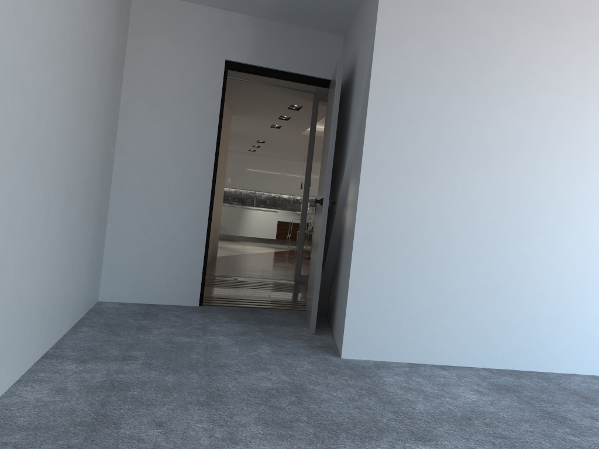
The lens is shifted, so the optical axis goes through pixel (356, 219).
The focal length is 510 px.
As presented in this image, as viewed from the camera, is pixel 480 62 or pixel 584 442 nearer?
pixel 584 442

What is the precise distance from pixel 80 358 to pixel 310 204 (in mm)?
4384

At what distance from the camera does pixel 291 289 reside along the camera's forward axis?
5902 millimetres

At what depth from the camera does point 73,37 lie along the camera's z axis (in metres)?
2.53

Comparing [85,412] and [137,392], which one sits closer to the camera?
[85,412]

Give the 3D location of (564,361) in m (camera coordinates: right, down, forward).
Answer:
(1.36, 0.93, 3.36)

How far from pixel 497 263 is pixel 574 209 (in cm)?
64

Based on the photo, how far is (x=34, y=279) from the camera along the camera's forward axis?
2318mm

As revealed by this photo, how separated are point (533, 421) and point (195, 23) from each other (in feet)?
12.6

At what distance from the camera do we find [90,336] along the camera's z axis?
120 inches

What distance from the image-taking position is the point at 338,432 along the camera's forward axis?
2031 mm

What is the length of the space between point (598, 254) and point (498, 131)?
1048 mm

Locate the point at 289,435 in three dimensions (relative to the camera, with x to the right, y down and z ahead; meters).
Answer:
(-0.26, 0.82, 1.96)

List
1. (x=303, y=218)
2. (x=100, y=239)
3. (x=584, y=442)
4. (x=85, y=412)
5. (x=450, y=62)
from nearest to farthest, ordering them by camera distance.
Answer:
(x=85, y=412) < (x=584, y=442) < (x=450, y=62) < (x=100, y=239) < (x=303, y=218)

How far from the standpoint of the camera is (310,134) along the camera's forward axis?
6801mm

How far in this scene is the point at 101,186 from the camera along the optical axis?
12.1 ft

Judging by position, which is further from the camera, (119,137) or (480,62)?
(119,137)

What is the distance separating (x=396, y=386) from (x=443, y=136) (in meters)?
1.53

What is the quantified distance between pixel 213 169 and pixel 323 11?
62.1 inches

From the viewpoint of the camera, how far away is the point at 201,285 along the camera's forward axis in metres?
4.34

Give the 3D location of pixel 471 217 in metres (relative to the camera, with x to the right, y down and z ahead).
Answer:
(0.73, -0.01, 3.26)

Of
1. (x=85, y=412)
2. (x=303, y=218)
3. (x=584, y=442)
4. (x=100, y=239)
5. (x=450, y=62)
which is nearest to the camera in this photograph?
(x=85, y=412)

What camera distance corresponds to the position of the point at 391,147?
318cm
